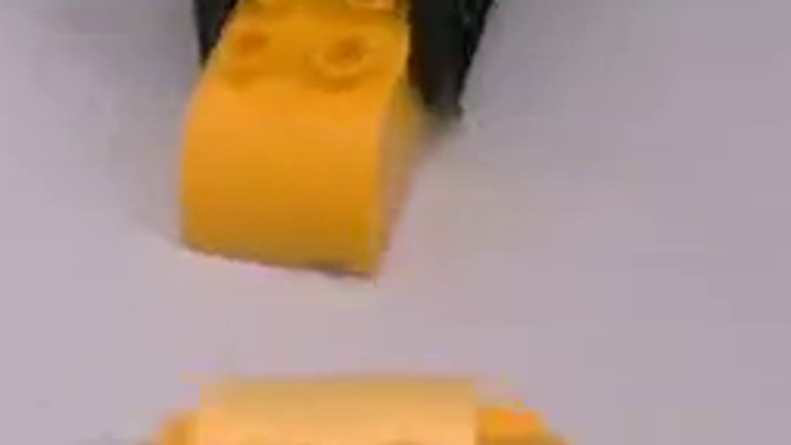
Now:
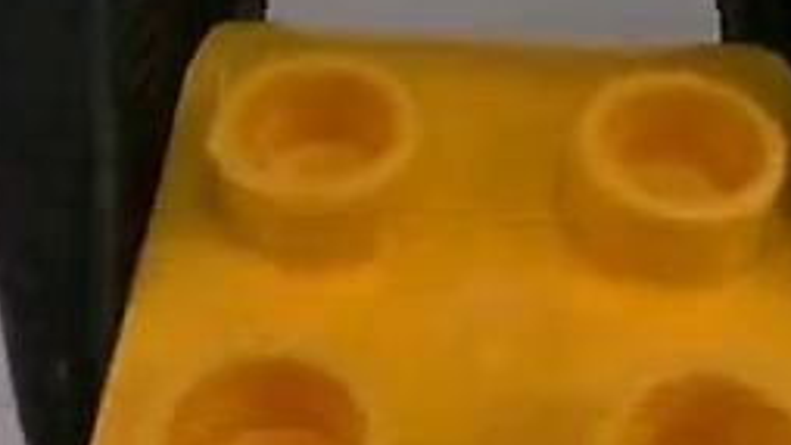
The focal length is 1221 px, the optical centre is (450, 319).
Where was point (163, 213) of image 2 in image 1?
moved
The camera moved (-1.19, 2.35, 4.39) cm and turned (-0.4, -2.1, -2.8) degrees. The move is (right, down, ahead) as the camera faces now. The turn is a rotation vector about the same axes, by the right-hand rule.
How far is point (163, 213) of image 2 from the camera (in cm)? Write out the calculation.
Match in image 1: it moved, so can't triangulate
Estimated depth ≈ 6.3 cm
